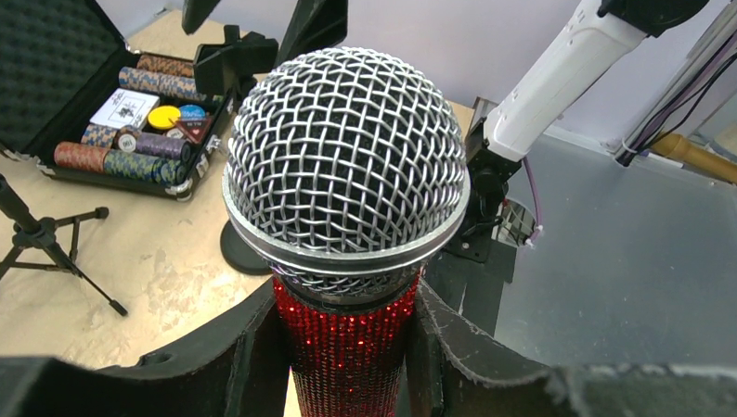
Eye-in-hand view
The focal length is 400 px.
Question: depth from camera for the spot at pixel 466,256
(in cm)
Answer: Depth: 58.0 cm.

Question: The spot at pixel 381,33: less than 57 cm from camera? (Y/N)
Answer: N.

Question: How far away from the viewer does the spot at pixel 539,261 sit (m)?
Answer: I'd say 0.595 m.

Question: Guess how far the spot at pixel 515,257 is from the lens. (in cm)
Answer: Close to 59.3 cm.

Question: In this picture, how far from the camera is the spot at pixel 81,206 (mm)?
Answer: Depth: 554 mm.

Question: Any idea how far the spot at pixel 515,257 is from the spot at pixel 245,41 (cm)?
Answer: roughly 46.7 cm

